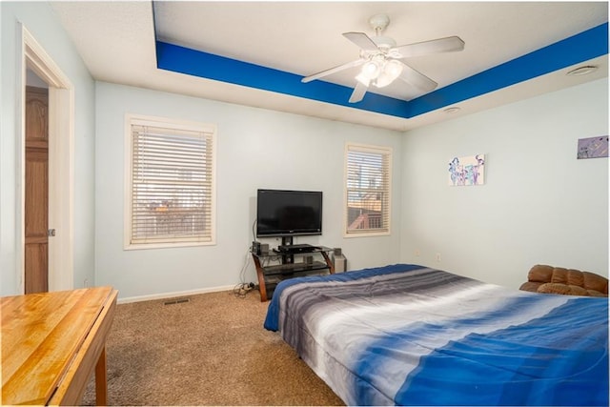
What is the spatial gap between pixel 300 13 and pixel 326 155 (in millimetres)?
2286

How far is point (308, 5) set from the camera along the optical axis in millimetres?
2170

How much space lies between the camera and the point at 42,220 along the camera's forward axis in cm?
258

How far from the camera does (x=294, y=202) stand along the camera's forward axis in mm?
3916

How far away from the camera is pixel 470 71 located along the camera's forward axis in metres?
3.29

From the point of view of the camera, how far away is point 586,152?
113 inches

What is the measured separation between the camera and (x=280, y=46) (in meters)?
2.78

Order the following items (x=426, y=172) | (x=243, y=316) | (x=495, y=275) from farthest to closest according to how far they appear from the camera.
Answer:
(x=426, y=172) → (x=495, y=275) → (x=243, y=316)

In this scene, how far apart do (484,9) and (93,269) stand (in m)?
4.53

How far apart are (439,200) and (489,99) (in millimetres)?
1591

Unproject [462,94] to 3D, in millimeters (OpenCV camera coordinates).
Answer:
(2009, -1384, 3488)

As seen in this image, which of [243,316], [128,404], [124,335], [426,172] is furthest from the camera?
[426,172]

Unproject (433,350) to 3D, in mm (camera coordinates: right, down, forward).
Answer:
(574, 657, 1226)

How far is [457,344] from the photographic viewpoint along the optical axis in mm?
1273

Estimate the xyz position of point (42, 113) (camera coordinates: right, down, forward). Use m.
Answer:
(-2.57, -0.88, 2.68)

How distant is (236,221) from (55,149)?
6.57 feet

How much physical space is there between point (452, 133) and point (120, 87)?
14.8ft

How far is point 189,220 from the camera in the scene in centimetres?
354

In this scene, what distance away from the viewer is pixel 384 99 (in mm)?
4062

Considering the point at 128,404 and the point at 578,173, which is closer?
the point at 128,404

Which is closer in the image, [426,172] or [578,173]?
[578,173]

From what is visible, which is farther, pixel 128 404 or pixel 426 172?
pixel 426 172

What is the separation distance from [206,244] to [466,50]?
373cm
